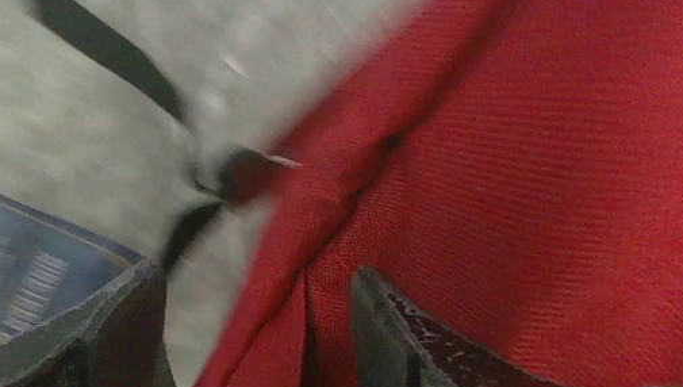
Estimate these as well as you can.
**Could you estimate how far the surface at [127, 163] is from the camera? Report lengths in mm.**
351 mm

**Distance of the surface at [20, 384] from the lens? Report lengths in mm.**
68 mm

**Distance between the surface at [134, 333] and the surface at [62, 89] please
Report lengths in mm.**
279 mm

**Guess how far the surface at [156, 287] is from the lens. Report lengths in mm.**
134 mm

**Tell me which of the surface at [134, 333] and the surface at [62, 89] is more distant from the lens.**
the surface at [62, 89]

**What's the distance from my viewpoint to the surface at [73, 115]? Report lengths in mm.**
342 mm

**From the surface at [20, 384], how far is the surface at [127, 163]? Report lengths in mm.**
301 mm

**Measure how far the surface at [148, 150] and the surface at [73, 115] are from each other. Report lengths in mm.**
49 mm

